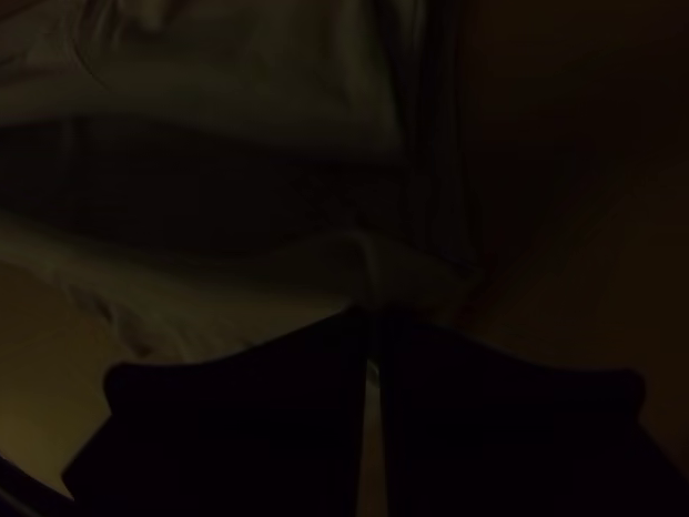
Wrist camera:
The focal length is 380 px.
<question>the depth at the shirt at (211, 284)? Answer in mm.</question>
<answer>165 millimeters.</answer>
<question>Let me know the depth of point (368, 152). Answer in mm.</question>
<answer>140 millimeters.</answer>
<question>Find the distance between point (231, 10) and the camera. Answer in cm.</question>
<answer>13.1 centimeters.</answer>
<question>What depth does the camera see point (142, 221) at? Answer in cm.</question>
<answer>16.3 centimeters.</answer>
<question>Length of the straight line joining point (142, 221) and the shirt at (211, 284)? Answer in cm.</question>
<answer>4.6 centimeters.</answer>
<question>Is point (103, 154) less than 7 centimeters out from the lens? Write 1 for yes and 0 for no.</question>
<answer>0</answer>
